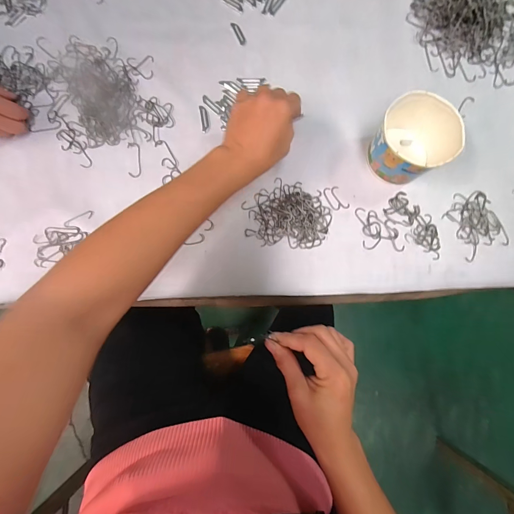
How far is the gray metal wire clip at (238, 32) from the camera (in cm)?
44.5
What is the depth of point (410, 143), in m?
0.337
